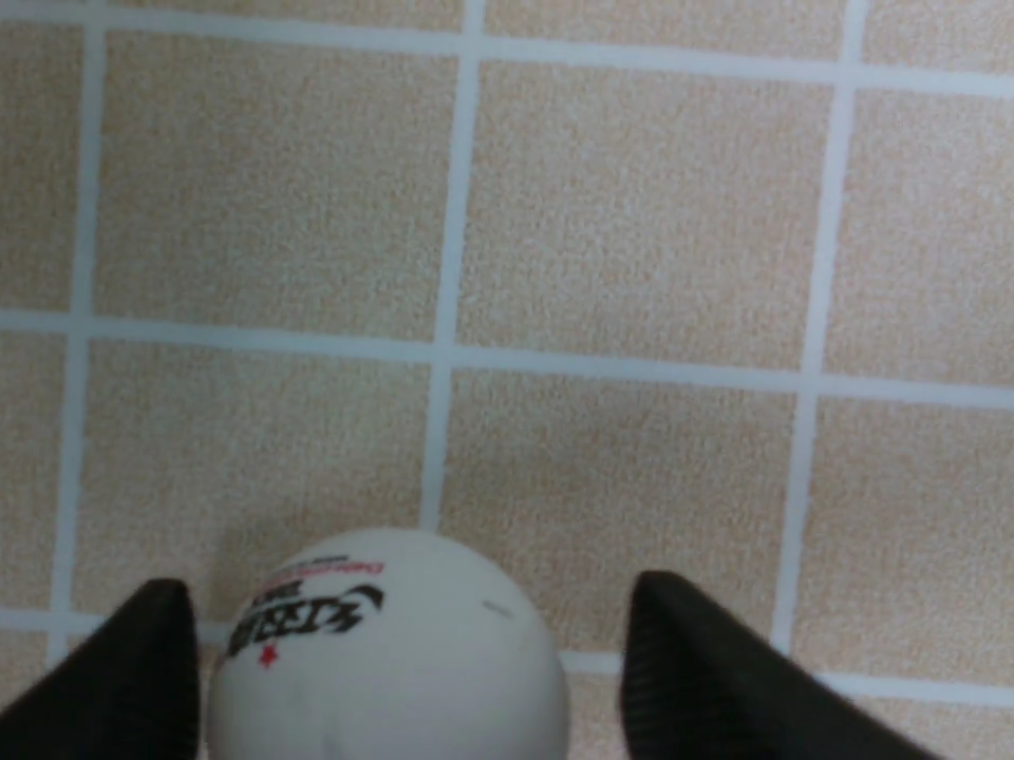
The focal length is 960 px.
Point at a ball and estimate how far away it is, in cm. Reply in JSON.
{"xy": [386, 663], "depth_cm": 8.6}
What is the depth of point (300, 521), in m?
0.121
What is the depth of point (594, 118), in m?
0.118
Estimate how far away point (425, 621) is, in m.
0.088
